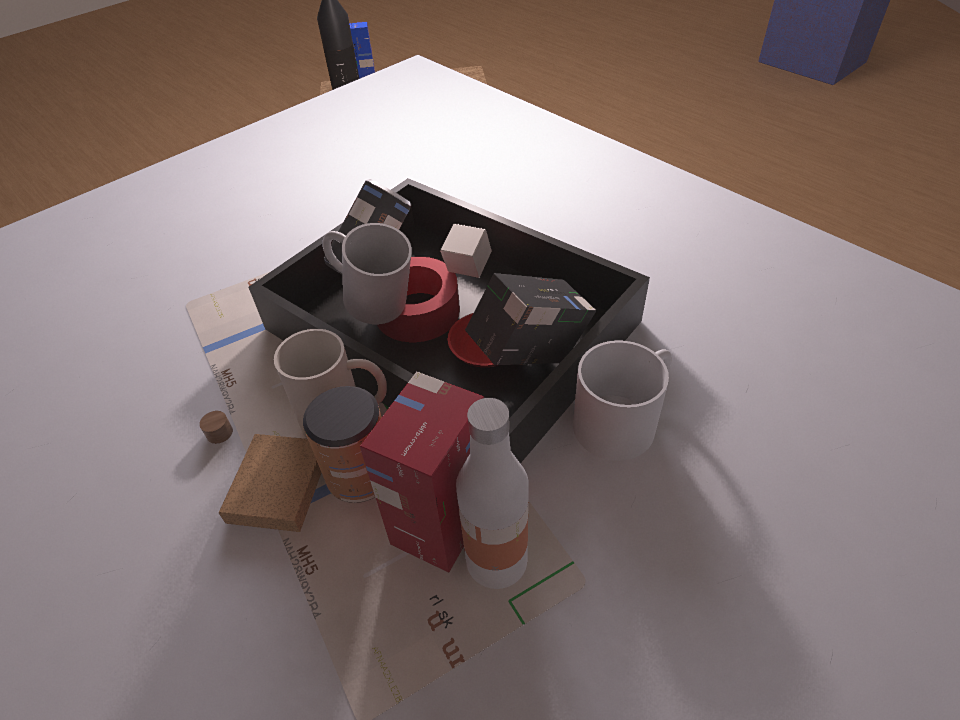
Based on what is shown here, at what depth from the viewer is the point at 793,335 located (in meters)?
0.827

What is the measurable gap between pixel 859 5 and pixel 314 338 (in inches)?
121.80

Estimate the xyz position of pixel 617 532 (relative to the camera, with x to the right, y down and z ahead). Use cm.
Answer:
(13.8, 17.3, 65.6)

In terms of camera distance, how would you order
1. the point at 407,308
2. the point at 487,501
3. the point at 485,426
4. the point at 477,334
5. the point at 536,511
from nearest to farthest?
the point at 485,426, the point at 487,501, the point at 536,511, the point at 477,334, the point at 407,308

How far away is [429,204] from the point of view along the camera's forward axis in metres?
0.964

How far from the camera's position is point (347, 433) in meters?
0.616

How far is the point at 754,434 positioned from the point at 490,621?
14.11 inches

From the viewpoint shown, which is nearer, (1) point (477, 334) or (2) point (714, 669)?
(2) point (714, 669)

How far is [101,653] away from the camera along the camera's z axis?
598mm

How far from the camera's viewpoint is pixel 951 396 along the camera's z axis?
2.465 ft

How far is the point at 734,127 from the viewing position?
280.0 cm

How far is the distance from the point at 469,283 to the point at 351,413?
0.344 m

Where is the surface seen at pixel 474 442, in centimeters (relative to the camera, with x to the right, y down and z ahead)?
(-0.4, 6.1, 48.1)

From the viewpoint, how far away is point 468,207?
0.918m

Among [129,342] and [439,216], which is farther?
[439,216]

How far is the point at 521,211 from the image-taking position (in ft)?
3.397

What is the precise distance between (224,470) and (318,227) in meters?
0.451
